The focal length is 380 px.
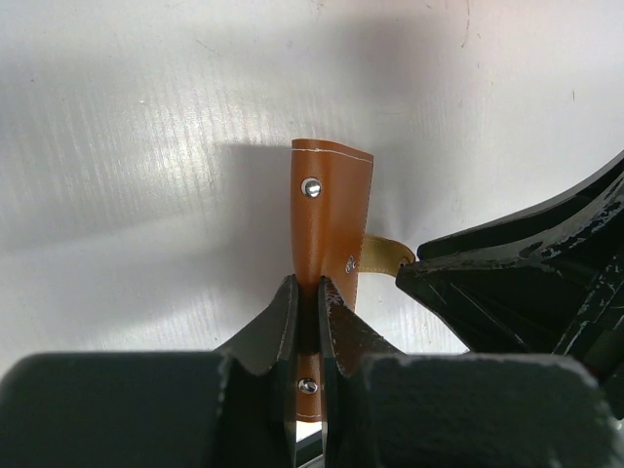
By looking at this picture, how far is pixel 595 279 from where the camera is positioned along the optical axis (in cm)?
11.9

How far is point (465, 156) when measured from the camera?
237 millimetres

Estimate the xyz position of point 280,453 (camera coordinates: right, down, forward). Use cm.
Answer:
(-0.6, 4.0, 7.2)

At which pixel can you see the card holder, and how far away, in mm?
[331, 214], 136 mm

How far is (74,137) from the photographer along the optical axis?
0.469 feet

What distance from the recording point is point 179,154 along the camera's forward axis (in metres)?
0.161

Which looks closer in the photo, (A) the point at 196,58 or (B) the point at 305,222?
(B) the point at 305,222

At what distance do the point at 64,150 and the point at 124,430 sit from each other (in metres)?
0.144

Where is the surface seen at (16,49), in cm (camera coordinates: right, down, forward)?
(-10.0, -6.5, 13.0)

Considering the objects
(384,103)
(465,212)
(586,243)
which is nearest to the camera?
(586,243)

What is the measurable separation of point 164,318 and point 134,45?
4.44 inches

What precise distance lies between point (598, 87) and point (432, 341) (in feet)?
0.745

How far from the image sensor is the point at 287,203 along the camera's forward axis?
189mm

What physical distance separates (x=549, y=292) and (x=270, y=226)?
11.9 centimetres

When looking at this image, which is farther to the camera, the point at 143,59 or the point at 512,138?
the point at 512,138

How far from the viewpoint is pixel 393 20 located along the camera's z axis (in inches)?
7.61

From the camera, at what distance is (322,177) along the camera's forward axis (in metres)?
0.128

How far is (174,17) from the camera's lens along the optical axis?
14.9 cm
